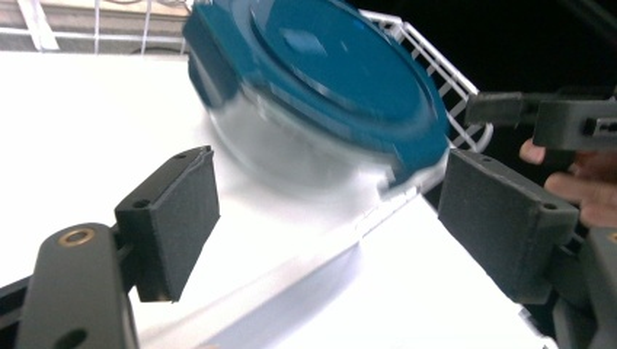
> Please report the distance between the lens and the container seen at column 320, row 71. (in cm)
15.2 cm
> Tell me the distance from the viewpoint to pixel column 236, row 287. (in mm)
331 mm
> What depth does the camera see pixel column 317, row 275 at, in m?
0.399 m
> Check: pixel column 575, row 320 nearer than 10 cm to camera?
yep
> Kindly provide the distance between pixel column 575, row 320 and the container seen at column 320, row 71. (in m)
0.128 m
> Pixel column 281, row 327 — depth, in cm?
34.0 cm
